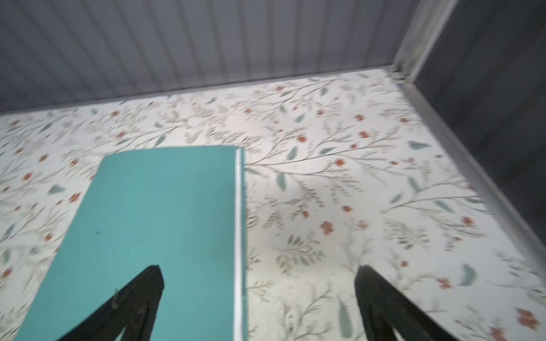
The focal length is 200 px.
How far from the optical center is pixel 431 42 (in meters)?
0.427

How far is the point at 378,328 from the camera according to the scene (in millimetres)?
85

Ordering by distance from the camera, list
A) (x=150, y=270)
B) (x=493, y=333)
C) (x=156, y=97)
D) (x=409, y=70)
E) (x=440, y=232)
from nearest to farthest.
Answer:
(x=150, y=270), (x=493, y=333), (x=440, y=232), (x=156, y=97), (x=409, y=70)

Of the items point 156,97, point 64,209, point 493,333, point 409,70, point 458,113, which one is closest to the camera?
point 493,333

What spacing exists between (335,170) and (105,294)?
0.342 m

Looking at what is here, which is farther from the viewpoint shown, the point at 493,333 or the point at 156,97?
the point at 156,97

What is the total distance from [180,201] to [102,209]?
122mm

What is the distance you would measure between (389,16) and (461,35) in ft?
0.415

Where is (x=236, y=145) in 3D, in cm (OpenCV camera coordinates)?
(-6.8, -4.2, 35.4)

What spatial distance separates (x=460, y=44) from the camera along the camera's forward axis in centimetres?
37.2

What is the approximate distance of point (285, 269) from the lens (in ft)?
0.809

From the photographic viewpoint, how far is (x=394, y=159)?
326mm

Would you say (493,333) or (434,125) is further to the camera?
(434,125)

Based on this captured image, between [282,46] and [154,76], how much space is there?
0.306m

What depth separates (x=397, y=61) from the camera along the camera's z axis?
0.485 meters

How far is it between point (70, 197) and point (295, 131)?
394 mm

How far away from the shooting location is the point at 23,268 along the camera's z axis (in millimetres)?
250

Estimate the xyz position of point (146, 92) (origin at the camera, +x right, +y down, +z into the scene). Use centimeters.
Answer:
(-32.4, -18.5, 48.1)

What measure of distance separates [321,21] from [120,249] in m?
0.511

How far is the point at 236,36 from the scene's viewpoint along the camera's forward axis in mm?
406

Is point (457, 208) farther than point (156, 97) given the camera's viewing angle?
No

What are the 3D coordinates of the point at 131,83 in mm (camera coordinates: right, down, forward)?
(-348, -199, 459)

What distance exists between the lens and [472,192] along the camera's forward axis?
11.52 inches
